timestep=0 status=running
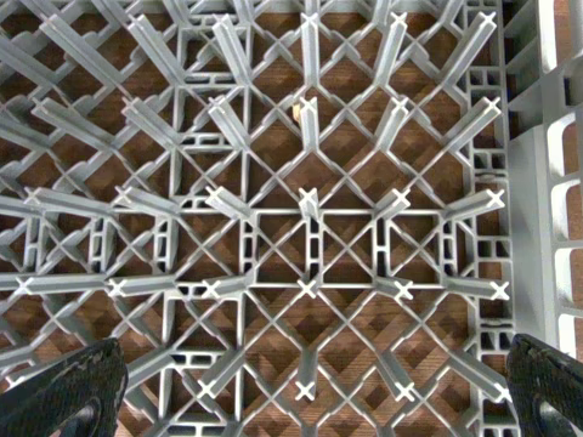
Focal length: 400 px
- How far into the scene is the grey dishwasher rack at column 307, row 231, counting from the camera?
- 11.7 inches
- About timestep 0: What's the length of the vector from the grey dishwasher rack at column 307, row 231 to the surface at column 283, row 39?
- 6.1 inches
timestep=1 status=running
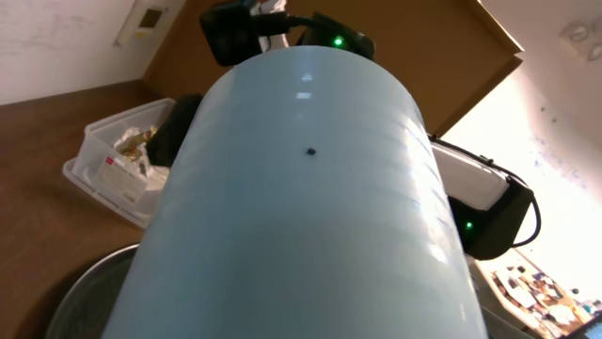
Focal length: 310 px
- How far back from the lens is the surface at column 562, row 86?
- 98.7 inches
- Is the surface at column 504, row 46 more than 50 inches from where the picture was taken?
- No
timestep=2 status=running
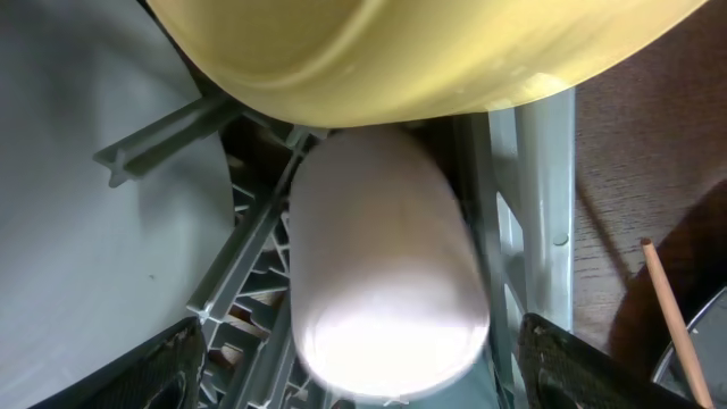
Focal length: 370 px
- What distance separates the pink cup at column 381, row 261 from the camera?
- 4.0 inches
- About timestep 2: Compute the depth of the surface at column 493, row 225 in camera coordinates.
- 5.3 inches
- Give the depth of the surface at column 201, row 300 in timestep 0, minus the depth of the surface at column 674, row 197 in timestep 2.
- 4.5 inches
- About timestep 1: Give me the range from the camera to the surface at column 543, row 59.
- 96.8 inches
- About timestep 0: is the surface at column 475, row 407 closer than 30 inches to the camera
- Yes
